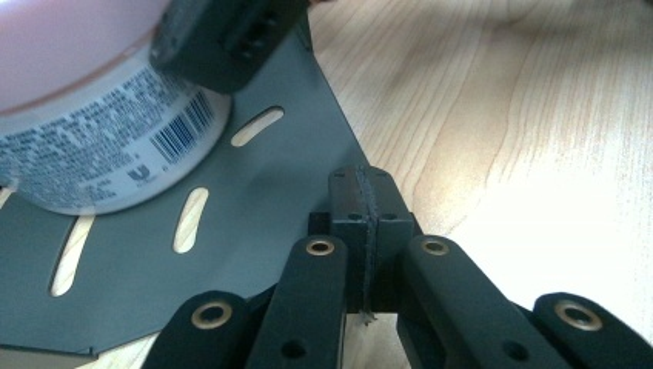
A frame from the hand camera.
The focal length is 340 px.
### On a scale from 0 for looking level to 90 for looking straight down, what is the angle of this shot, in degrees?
59

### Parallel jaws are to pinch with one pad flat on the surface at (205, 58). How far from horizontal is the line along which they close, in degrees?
3

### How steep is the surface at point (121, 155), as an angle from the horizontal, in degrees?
85

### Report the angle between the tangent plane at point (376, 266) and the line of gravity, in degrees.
40

